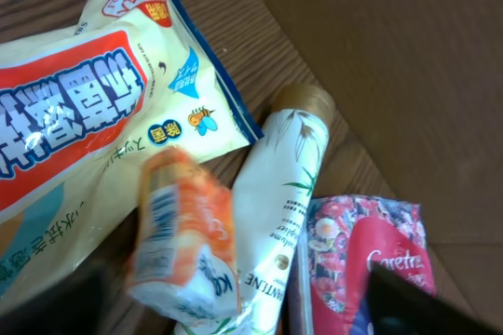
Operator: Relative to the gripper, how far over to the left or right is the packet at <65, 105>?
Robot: 0.063 meters left
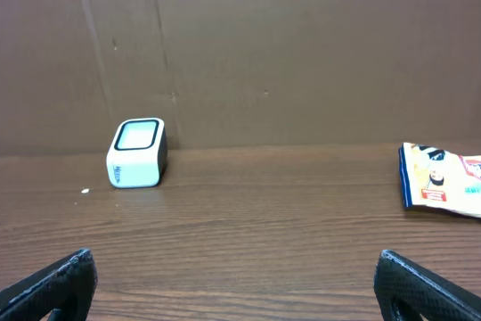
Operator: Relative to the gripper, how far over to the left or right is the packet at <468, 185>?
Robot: 0.307 meters right
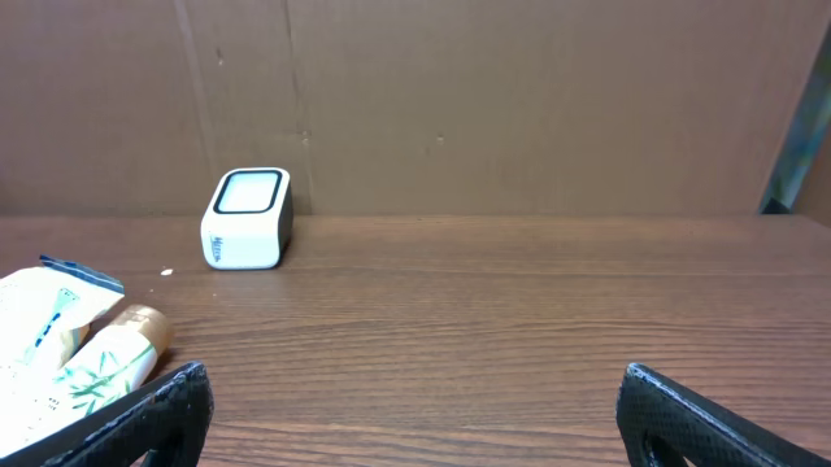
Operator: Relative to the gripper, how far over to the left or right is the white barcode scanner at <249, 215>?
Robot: 0.191 meters left
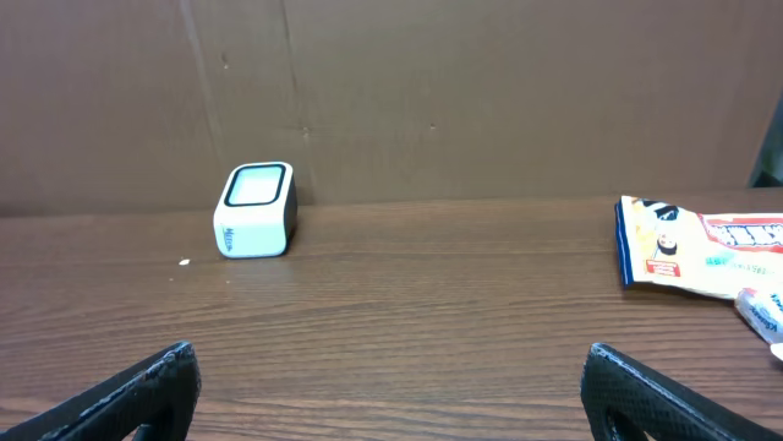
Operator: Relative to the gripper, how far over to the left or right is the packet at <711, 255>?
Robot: 0.307 meters right
